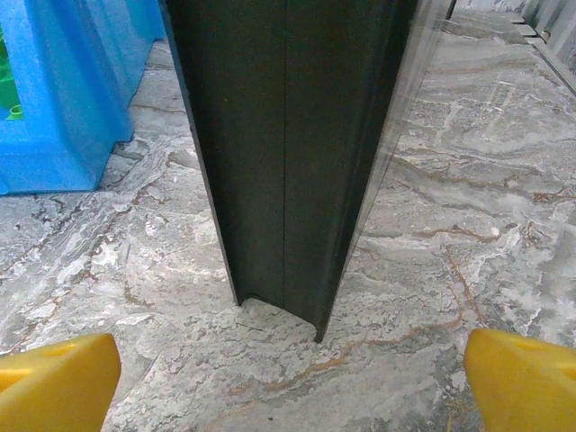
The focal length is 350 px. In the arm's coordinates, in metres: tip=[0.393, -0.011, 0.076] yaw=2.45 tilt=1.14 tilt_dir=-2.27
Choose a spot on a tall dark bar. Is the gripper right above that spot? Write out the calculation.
Tall dark bar: pixel (288, 135)
Spot straight below the gripper: (291, 401)
Error right in the picture ~ -0.001 m
Error up in the picture ~ 0.029 m
Picture right, in the arm's axes = (cos(yaw), sin(yaw)) = (cos(2.45), sin(2.45)) = (-0.770, 0.638)
Picture up, in the arm's axes = (-sin(yaw), cos(yaw)) = (-0.638, -0.770)
Move = error right * picture right + error up * picture up = -0.001 * (-0.770, 0.638) + 0.029 * (-0.638, -0.770) = (-0.018, -0.023) m
Target = tip + move = (0.393, -0.011) + (-0.018, -0.023) = (0.375, -0.034) m
Distance to move = sqrt((-0.018)**2 + (-0.023)**2) = 0.029 m
Lined up (within 0.02 m)? 0.029 >= 0.02, so no
